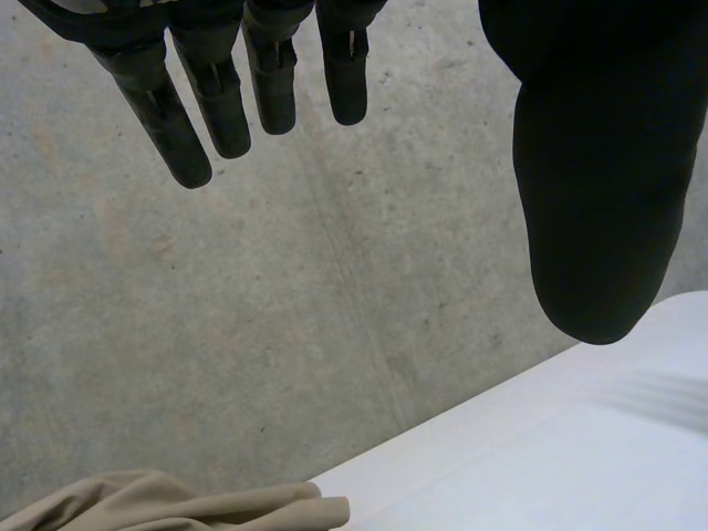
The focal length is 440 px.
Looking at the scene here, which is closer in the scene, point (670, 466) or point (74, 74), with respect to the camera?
point (670, 466)

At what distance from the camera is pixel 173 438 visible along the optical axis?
24.35 inches

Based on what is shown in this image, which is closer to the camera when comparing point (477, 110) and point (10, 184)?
point (10, 184)

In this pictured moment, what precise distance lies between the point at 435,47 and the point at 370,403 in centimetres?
63.1

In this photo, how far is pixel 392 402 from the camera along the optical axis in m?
0.709

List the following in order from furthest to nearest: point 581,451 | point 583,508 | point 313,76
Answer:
point 313,76
point 581,451
point 583,508

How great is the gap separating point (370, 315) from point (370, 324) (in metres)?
0.014

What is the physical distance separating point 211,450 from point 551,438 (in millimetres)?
464

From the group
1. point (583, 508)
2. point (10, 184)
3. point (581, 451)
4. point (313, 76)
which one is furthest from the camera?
point (313, 76)

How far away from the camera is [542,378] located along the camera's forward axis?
0.710 metres

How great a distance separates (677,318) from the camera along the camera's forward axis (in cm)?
75.5

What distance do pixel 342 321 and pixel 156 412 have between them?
0.300 metres

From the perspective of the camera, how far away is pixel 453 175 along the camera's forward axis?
766mm

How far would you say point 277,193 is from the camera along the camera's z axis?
0.681m

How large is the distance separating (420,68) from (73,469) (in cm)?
82.2

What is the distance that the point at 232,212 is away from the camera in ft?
2.169

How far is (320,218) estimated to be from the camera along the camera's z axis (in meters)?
0.697

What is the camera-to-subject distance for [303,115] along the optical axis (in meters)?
0.701

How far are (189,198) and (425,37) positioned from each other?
0.500m

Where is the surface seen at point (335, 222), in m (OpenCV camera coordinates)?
(-0.031, -0.075, 0.703)

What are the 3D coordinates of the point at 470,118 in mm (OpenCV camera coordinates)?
(209, -272, 783)

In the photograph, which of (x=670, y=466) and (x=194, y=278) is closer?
(x=670, y=466)

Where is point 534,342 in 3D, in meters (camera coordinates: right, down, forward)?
(0.327, 0.133, 0.788)
